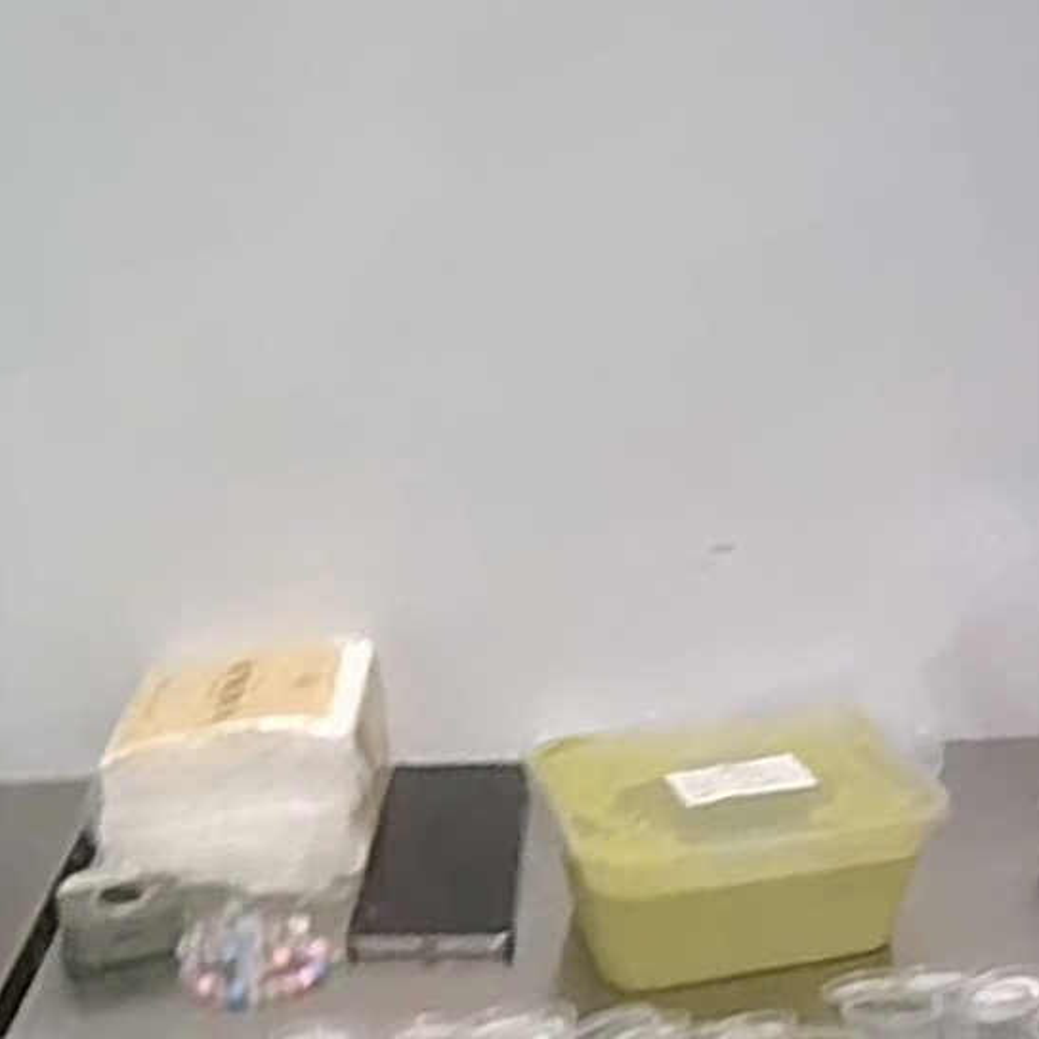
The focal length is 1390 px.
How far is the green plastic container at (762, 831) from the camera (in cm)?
64.3
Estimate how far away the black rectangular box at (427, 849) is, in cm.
68.9
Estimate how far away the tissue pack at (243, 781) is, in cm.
68.8
